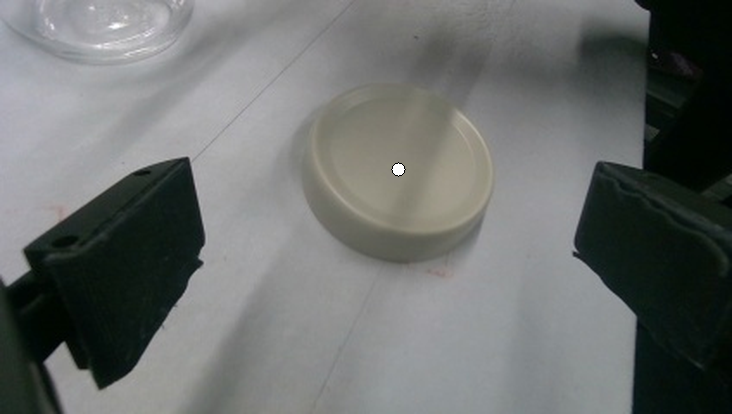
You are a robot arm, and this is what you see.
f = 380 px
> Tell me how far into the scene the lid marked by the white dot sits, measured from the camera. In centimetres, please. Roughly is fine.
15 cm
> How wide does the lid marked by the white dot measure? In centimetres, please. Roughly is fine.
8 cm
